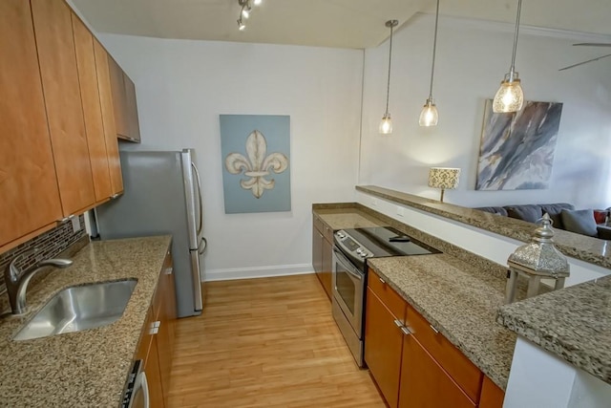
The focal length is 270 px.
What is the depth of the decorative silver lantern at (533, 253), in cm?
99.9
